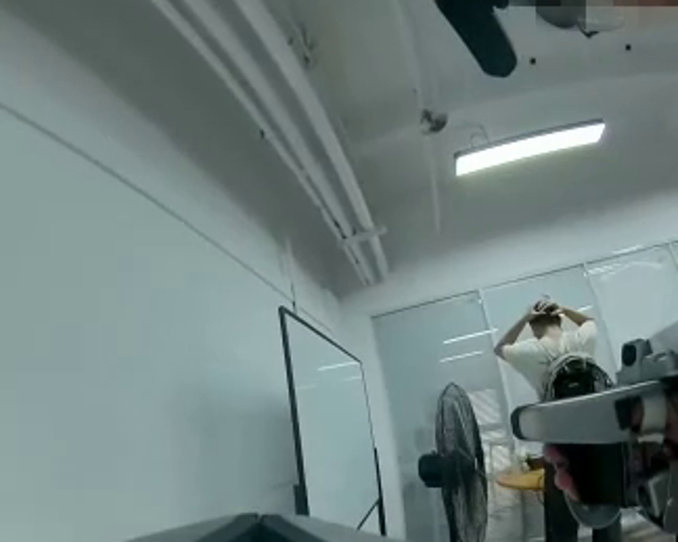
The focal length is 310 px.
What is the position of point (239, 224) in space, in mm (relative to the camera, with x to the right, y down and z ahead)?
(-531, -269, 1713)

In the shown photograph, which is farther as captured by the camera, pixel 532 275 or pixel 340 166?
pixel 532 275

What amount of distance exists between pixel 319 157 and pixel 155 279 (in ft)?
4.11

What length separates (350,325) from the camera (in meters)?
3.30

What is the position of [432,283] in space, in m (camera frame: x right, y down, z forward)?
(0.927, 0.106, 3.255)

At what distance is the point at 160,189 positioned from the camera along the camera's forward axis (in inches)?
43.76

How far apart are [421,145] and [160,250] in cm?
262.2

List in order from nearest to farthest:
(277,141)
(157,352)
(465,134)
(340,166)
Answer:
(157,352)
(277,141)
(340,166)
(465,134)

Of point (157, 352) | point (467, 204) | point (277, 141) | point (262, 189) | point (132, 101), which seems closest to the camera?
point (157, 352)

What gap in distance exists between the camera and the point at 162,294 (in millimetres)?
913

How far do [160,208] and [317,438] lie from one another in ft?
3.31

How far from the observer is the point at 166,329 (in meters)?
0.87

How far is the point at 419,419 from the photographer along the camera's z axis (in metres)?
2.73

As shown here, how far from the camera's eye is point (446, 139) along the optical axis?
280.5 centimetres

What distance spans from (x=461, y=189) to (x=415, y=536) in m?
3.51

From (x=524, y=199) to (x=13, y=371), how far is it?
4031 mm

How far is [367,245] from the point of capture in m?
2.95

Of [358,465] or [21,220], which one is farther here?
[358,465]

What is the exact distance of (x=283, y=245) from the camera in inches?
91.16

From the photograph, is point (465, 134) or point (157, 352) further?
point (465, 134)

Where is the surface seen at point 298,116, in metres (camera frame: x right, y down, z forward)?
(-0.175, -0.782, 1.590)

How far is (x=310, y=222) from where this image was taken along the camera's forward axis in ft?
10.83

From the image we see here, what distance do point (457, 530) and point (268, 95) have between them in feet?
7.16
